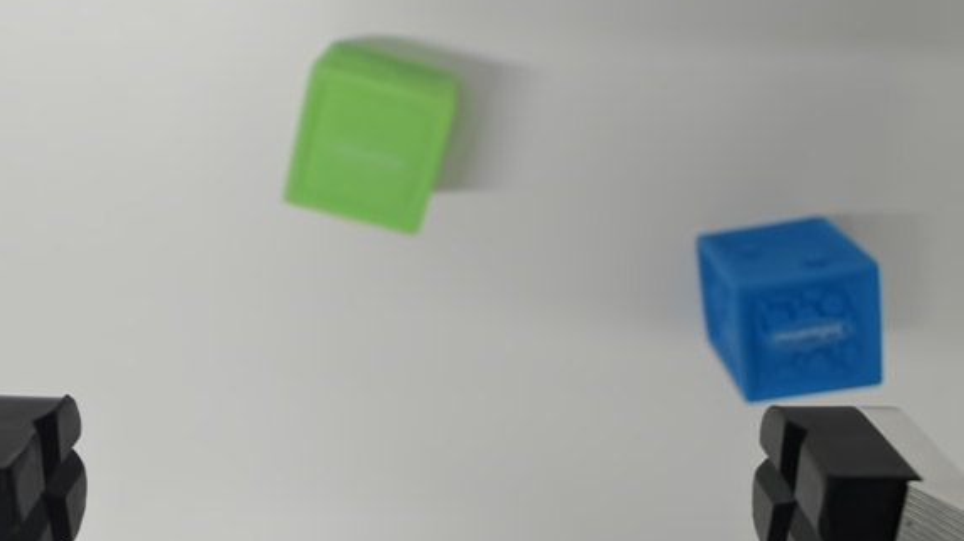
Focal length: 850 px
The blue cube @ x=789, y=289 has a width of 70 mm.
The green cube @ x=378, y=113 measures 54 mm across.
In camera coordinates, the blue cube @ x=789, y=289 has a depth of 331 mm.
